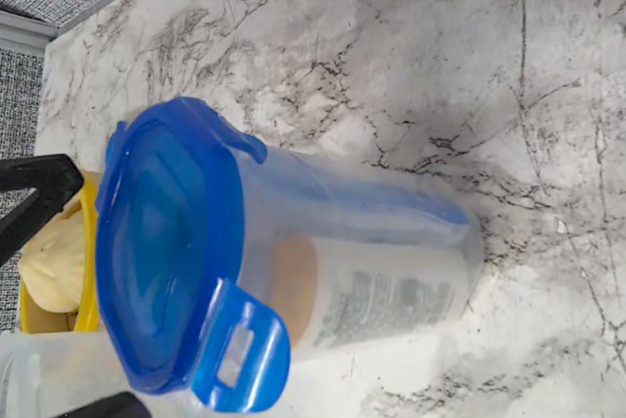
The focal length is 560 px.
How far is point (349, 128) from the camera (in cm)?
33.9
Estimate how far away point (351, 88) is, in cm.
34.1
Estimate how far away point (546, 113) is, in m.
0.248
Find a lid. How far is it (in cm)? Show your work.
Location: (192, 332)
Edge pixels: (167, 102), (203, 402)
Size in the image = √((203 − 167)² + (402 − 102)²) = 302 px
Real size ≈ 8.3 cm
Distance = focal length × real size / size in the image = 560 × 8.3 / 302 = 15.4 cm
